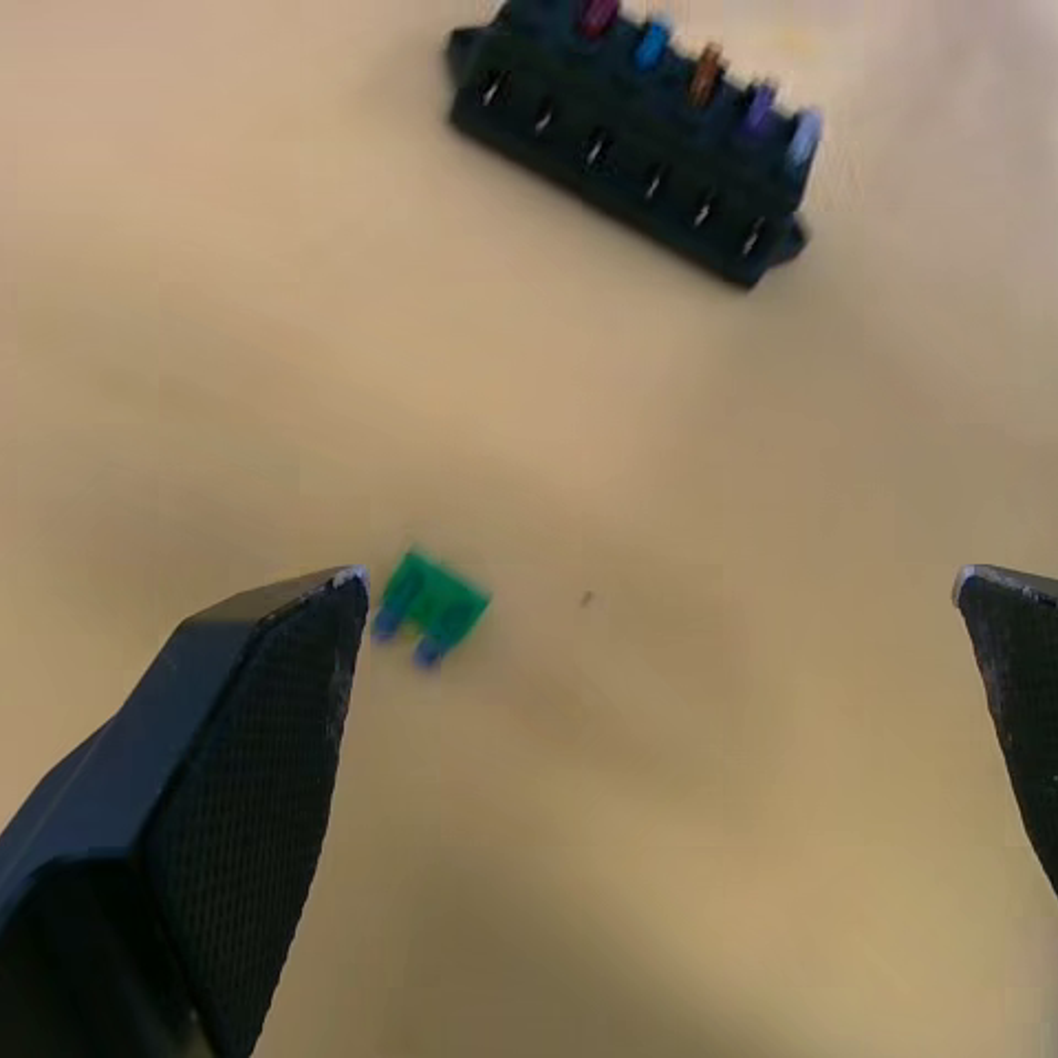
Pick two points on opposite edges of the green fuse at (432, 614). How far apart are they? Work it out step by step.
Real size ≈ 1.7 cm
Opposite edges: (385, 587), (467, 634)
Apparent size = √((467 − 385)² + (634 − 587)²) = 95 px
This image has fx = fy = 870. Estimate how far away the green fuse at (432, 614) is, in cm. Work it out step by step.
Depth = focal length × real size / apparent size = 870 × 1.7 / 95 = 15.6 cm
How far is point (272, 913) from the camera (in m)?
0.07
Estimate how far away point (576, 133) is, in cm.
21.9
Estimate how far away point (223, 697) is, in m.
0.07
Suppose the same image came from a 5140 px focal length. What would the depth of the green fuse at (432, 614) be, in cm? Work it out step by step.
Depth = focal length × real size / apparent size = 5140 × 1.7 / 95 = 92.0 cm
